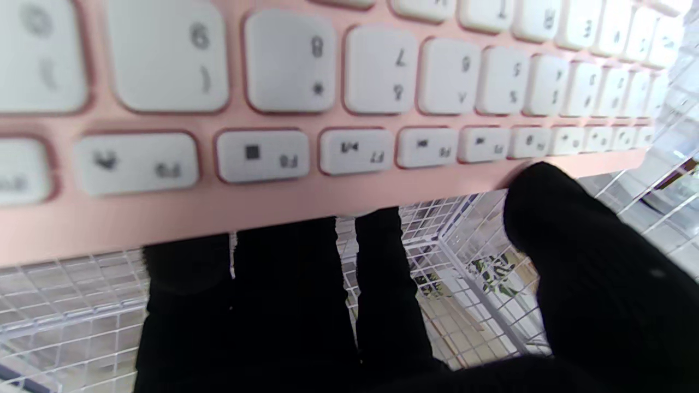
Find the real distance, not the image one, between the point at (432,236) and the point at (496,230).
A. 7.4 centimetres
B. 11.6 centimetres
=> B
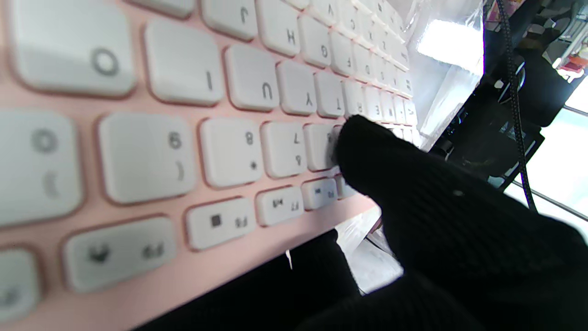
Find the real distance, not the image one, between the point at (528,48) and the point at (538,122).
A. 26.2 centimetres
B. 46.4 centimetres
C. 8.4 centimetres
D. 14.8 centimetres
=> B
